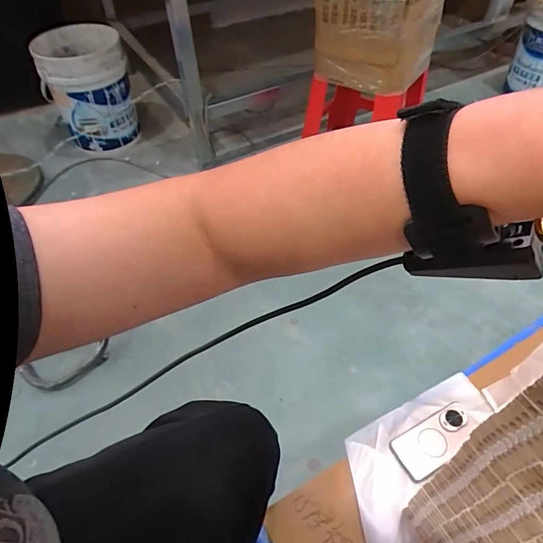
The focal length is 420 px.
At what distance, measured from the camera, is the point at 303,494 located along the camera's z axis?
715 millimetres

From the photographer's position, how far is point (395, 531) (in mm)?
651

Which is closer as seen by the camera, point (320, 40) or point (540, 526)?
point (540, 526)

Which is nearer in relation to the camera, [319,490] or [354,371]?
[319,490]

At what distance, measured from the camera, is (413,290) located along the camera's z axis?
48.76 inches

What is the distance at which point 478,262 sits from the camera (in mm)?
229

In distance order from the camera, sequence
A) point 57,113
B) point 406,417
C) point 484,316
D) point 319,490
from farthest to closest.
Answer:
point 57,113 > point 484,316 > point 406,417 > point 319,490

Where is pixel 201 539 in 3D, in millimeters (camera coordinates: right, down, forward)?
(-72, 278, 432)

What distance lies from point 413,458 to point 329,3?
113.4cm

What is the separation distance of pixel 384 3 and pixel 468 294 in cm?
80.9

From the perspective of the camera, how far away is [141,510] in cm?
40.8

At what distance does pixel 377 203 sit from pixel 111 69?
149.8cm

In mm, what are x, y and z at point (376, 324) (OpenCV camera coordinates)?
(284, 144, 1125)

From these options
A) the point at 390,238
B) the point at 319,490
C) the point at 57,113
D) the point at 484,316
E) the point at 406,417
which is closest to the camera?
the point at 390,238

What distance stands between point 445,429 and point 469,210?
0.72 meters

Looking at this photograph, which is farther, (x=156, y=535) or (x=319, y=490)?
(x=319, y=490)

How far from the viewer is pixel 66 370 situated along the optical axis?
1018 mm

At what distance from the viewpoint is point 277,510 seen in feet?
2.30

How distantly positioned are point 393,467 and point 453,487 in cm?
22.7

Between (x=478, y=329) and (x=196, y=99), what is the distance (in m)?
1.15

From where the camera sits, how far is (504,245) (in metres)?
0.21

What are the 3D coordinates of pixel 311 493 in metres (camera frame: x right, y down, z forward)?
(0.069, 0.382, 0.716)

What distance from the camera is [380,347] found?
3.500 feet
